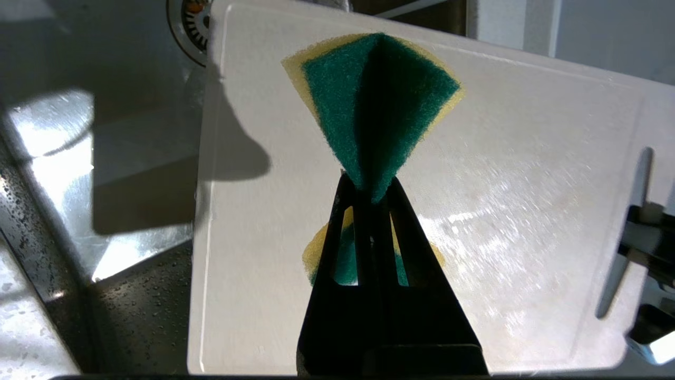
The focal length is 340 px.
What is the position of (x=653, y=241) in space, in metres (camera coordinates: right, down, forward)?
(0.266, 0.040, 0.288)

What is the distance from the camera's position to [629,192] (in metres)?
0.286

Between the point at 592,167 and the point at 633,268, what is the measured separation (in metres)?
0.099

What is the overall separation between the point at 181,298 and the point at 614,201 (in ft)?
1.373

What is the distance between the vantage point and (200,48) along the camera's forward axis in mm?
422

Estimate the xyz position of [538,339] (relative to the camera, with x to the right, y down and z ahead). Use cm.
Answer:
(16.1, 11.7, 27.6)

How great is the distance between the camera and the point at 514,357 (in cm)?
27.4

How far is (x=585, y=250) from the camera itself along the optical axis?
0.278 metres

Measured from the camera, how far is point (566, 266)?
0.903 ft

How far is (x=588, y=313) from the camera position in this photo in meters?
0.284

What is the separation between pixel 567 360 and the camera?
285 millimetres

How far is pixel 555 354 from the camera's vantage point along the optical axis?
0.923 ft

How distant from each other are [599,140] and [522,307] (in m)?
0.145

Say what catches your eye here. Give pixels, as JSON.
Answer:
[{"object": "sponge", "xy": [377, 105]}]

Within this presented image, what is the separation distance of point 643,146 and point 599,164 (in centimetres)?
4.5
